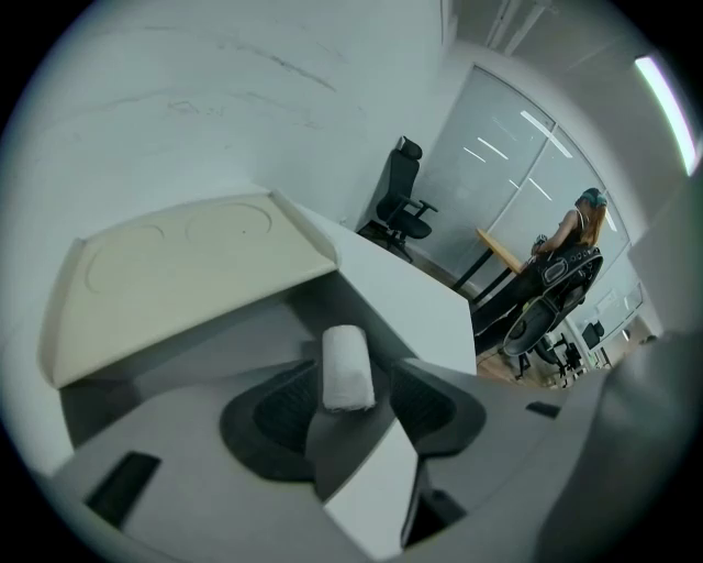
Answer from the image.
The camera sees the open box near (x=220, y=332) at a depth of 11.8 cm.
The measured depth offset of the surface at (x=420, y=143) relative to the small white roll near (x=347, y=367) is 126.6 cm.
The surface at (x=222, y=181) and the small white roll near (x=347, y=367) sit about 41.3 cm from each other.
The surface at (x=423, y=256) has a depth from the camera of 203.8 cm.
